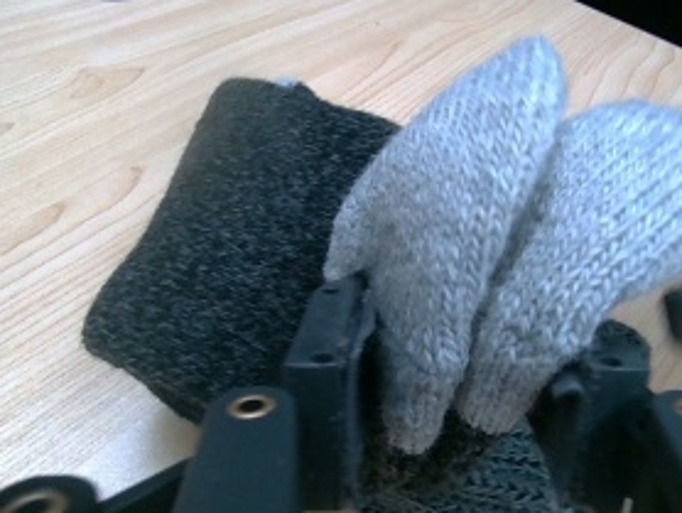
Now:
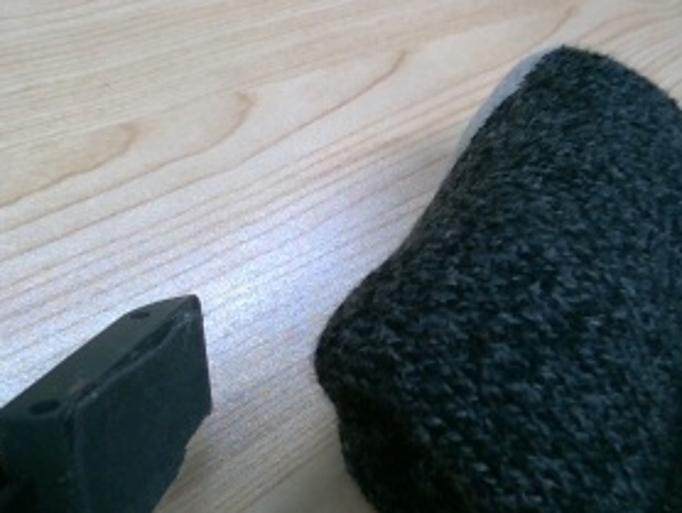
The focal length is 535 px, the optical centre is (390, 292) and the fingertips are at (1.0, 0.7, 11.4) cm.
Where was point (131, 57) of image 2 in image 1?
[55, 163]
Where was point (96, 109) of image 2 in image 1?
[35, 199]
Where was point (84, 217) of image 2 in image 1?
[33, 263]
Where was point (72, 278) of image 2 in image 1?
[29, 299]
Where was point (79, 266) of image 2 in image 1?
[33, 291]
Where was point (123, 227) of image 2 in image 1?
[60, 263]
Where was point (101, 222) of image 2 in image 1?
[44, 264]
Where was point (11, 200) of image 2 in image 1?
out of view
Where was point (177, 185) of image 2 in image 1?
[94, 232]
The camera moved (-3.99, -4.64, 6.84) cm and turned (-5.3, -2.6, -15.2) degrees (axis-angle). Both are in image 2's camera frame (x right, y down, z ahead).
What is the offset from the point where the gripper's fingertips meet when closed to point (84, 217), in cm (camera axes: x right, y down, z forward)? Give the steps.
In image 1: (33, 263)
Lens distortion: small
With the camera's turn undone = (33, 263) rotated by (5.3, 2.6, 15.2) degrees = (87, 126)
Disparity in y = 126 − 217 = -91 px
Pixels from centre = 126 − 292 = -166 px
Depth = (focal length × move down − pixels from centre × move ahead) ÷ disparity = (535 × (-4.64) − (-166) × 6.84) ÷ (-91) = (-2482.4 − (-1135.44)) ÷ (-91) = -1346.96 ÷ (-91) = 14.8 cm
Right of the camera = (x − centre x) × depth ÷ focal length = (84 − 390) × 14.8 ÷ 535 = -8.5 cm
Down from the camera = (y − centre y) × depth ÷ focal length = (217 − 292) × 14.8 ÷ 535 = -2.1 cm
From the fingertips = (right, down, depth) − fingertips = (-8.5, -2.1, 14.8) − (1.0, 0.7, 11.4) = (-9.5, -2.8, 3.4) cm
Would the fingertips close on that exact spot? no
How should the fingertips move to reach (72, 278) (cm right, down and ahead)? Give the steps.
In image 1: (29, 299)
Lens distortion: small
With the camera's turn undone = (29, 299) rotated by (5.3, 2.6, 15.2) degrees = (76, 160)
Disparity in y = 160 − 278 = -118 px
Pixels from centre = 160 − 292 = -132 px
Depth = (focal length × move down − pixels from centre × move ahead) ÷ disparity = (535 × (-4.64) − (-132) × 6.84) ÷ (-118) = (-2482.4 − (-902.88)) ÷ (-118) = -1579.52 ÷ (-118) = 13.4 cm
Right of the camera = (x − centre x) × depth ÷ focal length = (72 − 390) × 13.4 ÷ 535 = -8.0 cm
Down from the camera = (y − centre y) × depth ÷ focal length = (278 − 292) × 13.4 ÷ 535 = -0.4 cm
From the fingertips = (right, down, depth) − fingertips = (-8.0, -0.4, 13.4) − (1.0, 0.7, 11.4) = (-9.0, -1.1, 2.0) cm
Would the fingertips close on that exact spot? no
